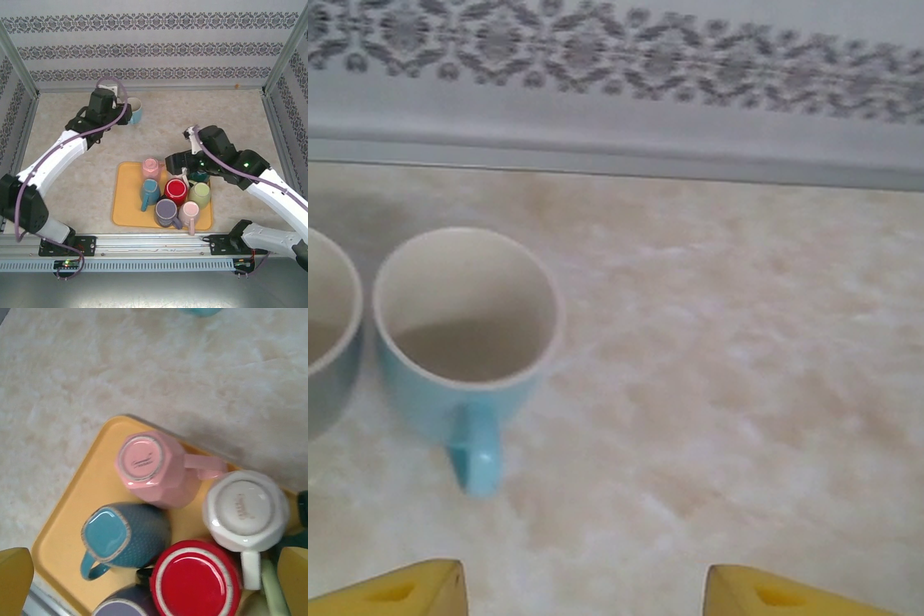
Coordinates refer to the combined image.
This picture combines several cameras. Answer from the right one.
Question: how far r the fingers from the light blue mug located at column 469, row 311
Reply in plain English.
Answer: The straight-line distance between the gripper tips and the light blue mug located at column 469, row 311 is 25.0 cm.

